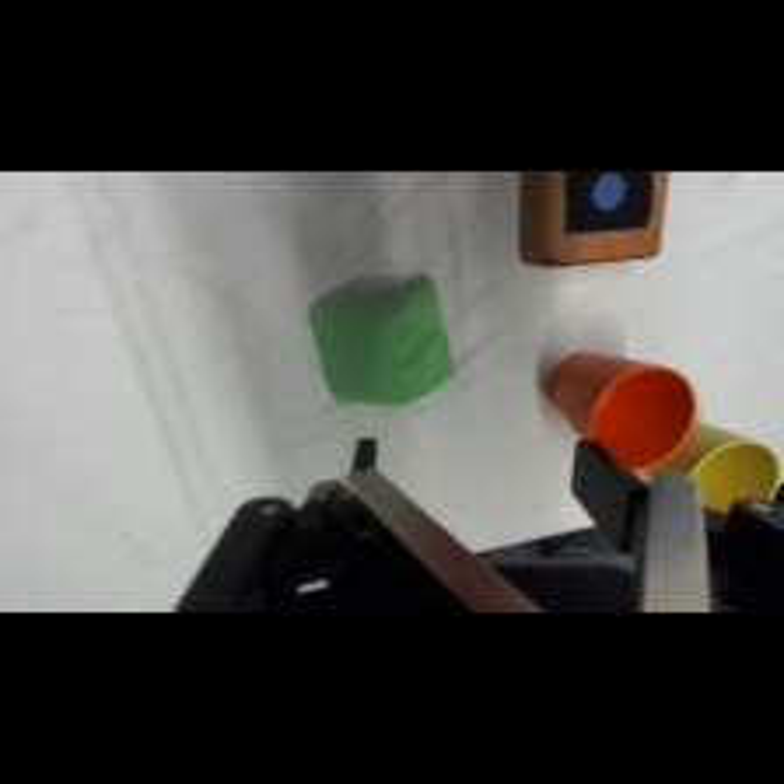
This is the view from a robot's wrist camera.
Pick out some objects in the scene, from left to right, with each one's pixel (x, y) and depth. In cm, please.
- green cube: [379, 341], 28.7 cm
- brown wooden block: [568, 218], 28.3 cm
- orange cup: [642, 414], 33.9 cm
- yellow cup: [726, 467], 38.2 cm

